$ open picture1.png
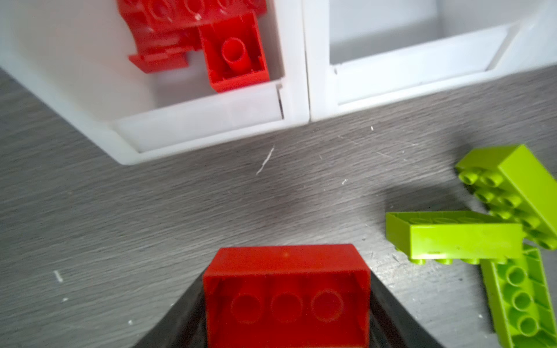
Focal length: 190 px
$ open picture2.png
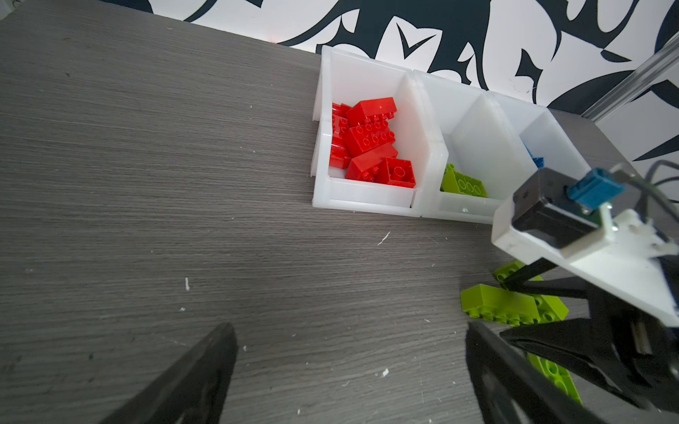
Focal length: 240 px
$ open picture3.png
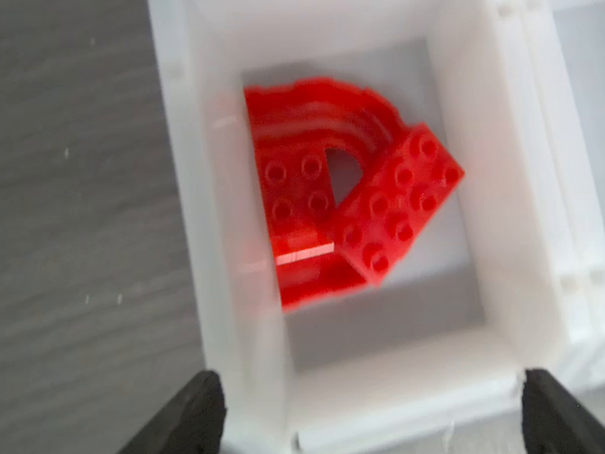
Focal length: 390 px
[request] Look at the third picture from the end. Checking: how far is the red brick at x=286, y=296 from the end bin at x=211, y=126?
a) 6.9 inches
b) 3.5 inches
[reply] b
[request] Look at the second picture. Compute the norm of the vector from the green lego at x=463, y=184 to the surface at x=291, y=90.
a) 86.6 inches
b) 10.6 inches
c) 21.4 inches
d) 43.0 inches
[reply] b
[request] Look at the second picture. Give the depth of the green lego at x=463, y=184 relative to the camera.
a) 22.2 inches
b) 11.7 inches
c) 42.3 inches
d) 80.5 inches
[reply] b
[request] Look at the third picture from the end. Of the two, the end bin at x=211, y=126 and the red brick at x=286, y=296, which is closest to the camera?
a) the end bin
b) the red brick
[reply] b
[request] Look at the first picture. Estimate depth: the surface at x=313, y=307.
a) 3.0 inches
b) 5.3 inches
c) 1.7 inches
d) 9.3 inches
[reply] a
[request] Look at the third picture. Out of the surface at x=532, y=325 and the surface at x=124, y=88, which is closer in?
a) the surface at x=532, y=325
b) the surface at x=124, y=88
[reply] a
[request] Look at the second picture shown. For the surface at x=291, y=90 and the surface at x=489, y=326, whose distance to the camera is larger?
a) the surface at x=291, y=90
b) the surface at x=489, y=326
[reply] a
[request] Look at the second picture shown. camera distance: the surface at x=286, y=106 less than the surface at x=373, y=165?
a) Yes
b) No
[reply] b
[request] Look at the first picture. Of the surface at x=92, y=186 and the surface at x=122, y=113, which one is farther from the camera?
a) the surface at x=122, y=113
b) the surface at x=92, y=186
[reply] b
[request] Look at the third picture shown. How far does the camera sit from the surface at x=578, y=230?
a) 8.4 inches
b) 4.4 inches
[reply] b
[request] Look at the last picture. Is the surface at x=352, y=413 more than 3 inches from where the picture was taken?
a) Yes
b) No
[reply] a
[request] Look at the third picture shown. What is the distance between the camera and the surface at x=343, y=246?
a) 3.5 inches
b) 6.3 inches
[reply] b
